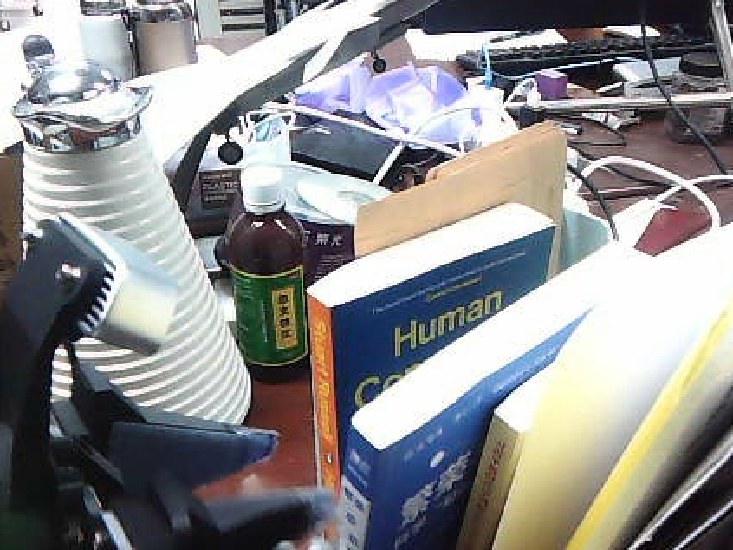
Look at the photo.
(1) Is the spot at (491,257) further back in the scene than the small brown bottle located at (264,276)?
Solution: No.
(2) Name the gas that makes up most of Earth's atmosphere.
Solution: Nitrogen makes up most of Earth's atmosphere.
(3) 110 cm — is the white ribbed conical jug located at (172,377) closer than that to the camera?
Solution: Yes.
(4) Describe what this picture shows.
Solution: A cluttered desk with a white ribbed jug, a brown bottle with a white cap, a row of upright books, and cables and a keyboard in the background, with black gripper parts at the lower left.
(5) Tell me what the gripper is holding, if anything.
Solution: Nothing that I can see.
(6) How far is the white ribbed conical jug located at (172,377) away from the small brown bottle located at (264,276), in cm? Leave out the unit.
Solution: 10.1
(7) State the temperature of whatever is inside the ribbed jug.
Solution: I can't tell the temperature of its contents from a photo.
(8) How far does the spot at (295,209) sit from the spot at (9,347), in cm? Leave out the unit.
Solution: 40.8
